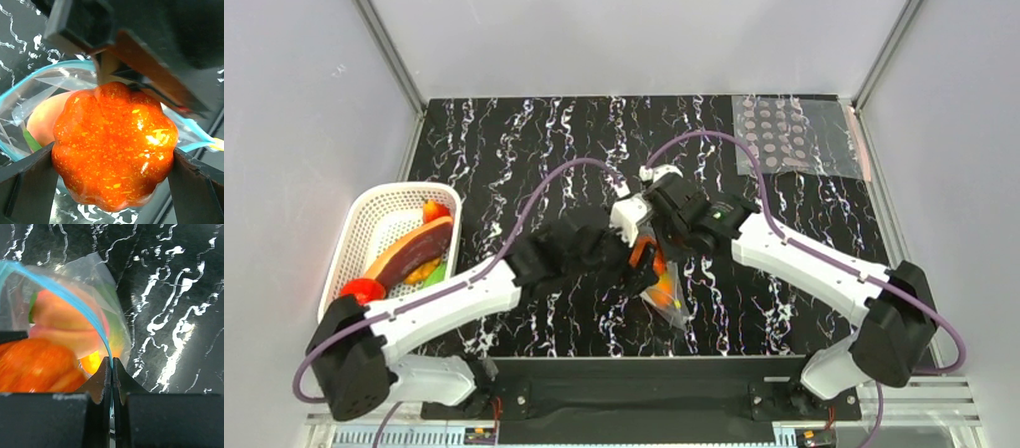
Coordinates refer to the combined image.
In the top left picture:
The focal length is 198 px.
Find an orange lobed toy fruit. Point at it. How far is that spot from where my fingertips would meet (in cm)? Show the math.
Where the fingertips would meet: pixel (114, 148), depth ≈ 14.9 cm
Orange lobed toy fruit: pixel (115, 144), depth ≈ 10.5 cm
Forward = object depth − fingertip depth = 10.5 − 14.9 = -4.4 cm
Right of the fingertips ≈ 0.1 cm
Down from the fingertips ≈ -0.8 cm
Straight-line distance = √(forward² + right² + down²) = √((-4.4)² + 0.1² + (-0.8)²) = 4.5 cm
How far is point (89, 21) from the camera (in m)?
0.045
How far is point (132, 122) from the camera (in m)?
0.103
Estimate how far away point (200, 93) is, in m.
0.078
